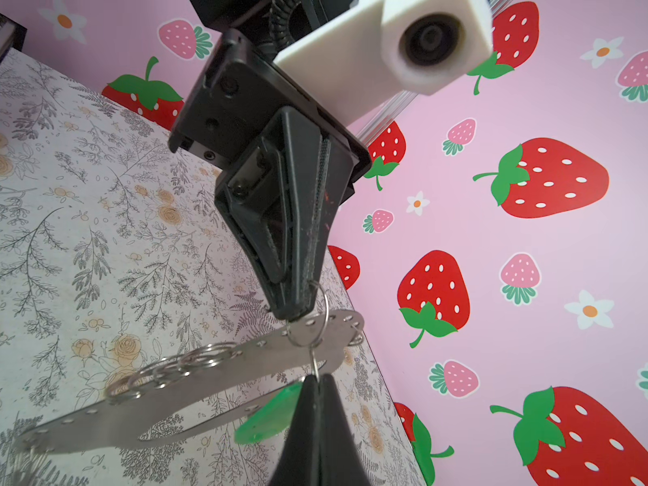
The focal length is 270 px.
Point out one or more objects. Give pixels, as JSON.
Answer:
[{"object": "keyring", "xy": [207, 357]}, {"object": "green key tag", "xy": [268, 416]}]

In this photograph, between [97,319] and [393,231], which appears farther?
[393,231]

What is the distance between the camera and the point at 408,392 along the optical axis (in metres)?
0.64

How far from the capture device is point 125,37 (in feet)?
1.67

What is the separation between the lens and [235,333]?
418mm

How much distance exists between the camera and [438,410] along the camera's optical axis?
59.6 centimetres

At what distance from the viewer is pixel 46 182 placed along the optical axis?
13.29 inches

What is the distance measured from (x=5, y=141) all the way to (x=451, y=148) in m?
0.83

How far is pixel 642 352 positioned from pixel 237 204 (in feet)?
2.15

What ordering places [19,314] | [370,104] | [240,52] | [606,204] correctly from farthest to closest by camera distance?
[606,204] → [19,314] → [370,104] → [240,52]

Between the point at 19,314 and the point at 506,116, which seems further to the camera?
the point at 506,116

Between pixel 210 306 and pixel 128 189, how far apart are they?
0.717 ft

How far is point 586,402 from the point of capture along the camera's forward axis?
1.539 ft

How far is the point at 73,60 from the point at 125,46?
0.317ft

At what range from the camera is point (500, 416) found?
533 mm

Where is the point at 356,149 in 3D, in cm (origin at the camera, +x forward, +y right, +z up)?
(17.0, 2.0, 5.5)

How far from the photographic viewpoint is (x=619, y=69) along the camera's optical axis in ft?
1.75

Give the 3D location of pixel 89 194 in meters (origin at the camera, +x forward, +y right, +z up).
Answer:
(0.371, -0.326, 0.064)
